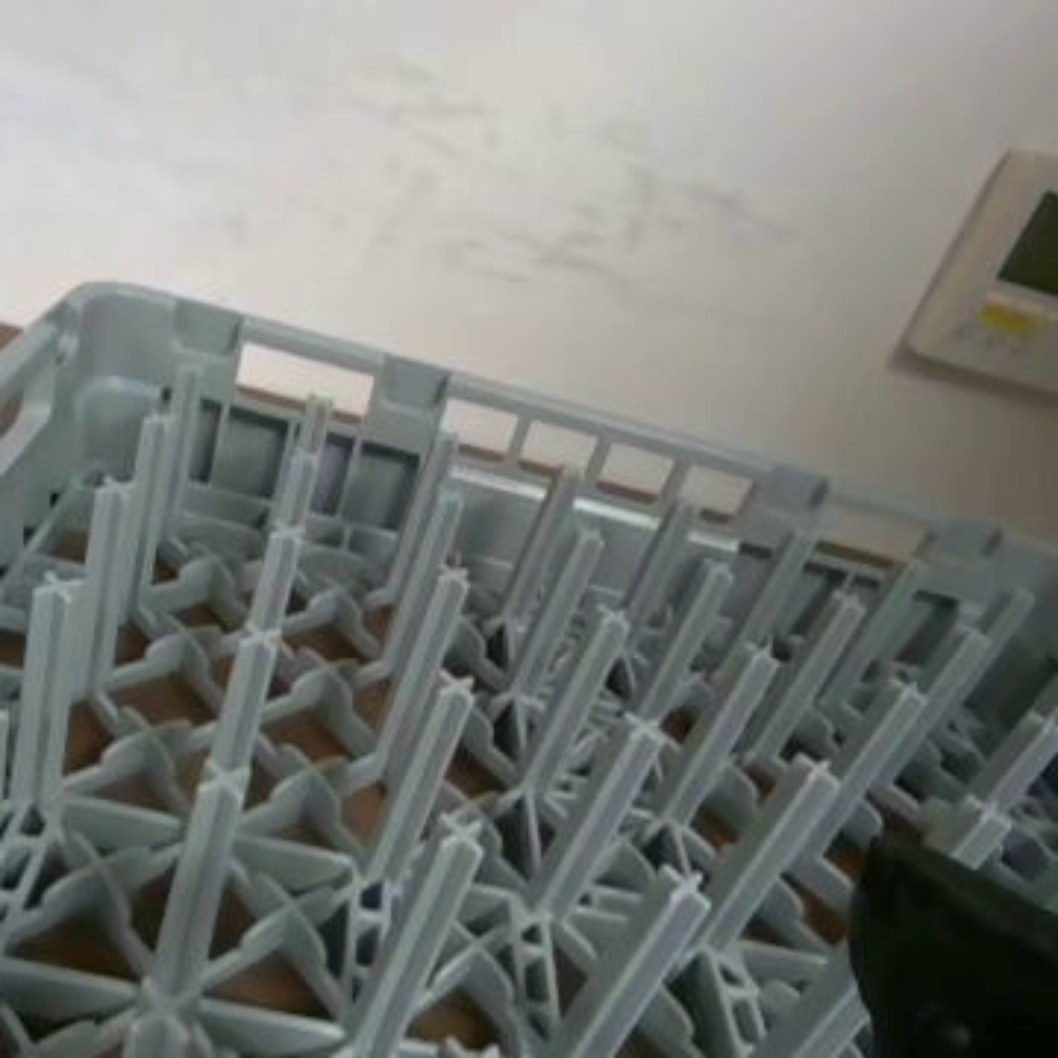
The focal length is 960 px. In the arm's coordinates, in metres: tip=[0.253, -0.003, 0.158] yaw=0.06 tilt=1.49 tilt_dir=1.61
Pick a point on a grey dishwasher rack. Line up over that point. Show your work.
Grey dishwasher rack: at (430, 733)
Going straight down, the gripper lands: below the picture
Gap right in the picture ≈ 0.035 m
Gap up in the picture ≈ 0.132 m
Picture right, in the arm's axes = (cos(yaw), sin(yaw)) = (cos(0.06), sin(0.06)) = (0.998, 0.060)
Picture up, in the arm's axes = (-sin(yaw), cos(yaw)) = (-0.060, 0.998)
Move = gap right × picture right + gap up × picture up = 0.035 × (0.998, 0.060) + 0.132 × (-0.060, 0.998) = (0.027, 0.134) m
New position = tip + move = (0.253, -0.003) + (0.027, 0.134) = (0.280, 0.131) m
Length of the move = √(0.027² + 0.134²) = 0.137 m
Already lined up (within 0.02 m)? 0.137 ≥ 0.02, so no
